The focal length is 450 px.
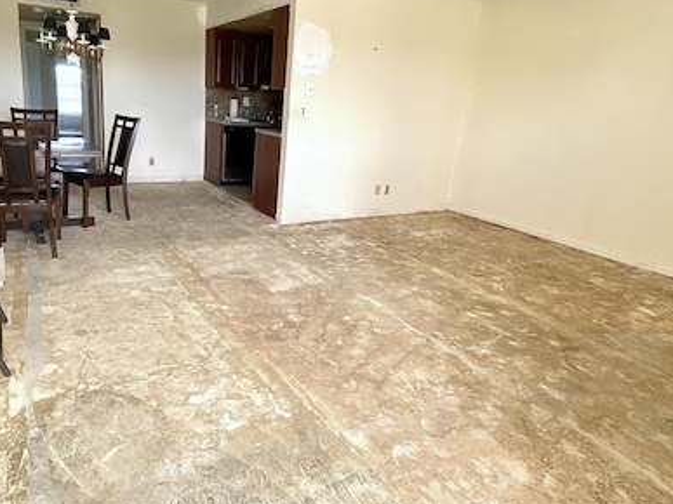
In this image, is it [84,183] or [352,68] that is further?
[352,68]

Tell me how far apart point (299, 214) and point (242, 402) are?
283 cm

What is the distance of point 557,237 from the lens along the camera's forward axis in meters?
4.78

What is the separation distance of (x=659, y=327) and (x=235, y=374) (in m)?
2.65

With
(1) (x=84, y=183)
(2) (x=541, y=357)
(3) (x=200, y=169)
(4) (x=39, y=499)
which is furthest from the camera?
(3) (x=200, y=169)

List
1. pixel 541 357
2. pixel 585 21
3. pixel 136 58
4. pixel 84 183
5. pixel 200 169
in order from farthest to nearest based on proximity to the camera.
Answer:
1. pixel 200 169
2. pixel 136 58
3. pixel 585 21
4. pixel 84 183
5. pixel 541 357

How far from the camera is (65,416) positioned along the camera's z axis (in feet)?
5.41

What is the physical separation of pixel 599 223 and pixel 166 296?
3885 mm

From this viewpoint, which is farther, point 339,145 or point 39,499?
point 339,145

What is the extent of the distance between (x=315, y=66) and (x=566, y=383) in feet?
10.4

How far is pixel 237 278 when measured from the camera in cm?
304

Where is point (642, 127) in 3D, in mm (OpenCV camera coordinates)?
(2508, -1081, 4059)

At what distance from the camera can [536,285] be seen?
11.8 ft

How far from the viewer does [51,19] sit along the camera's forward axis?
3.68 metres

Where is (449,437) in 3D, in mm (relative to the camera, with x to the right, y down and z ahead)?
(412, 700, 1897)

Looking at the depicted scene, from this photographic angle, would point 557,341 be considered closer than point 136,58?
Yes

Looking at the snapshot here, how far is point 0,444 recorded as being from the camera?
4.86 ft

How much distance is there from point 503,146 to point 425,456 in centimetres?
408

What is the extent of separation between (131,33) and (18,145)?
3.05m

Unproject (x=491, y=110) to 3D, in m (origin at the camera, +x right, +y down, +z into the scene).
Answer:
(1.67, -1.62, 5.13)

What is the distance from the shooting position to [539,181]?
482 centimetres

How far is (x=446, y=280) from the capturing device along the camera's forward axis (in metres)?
3.47

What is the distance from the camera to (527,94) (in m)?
4.78
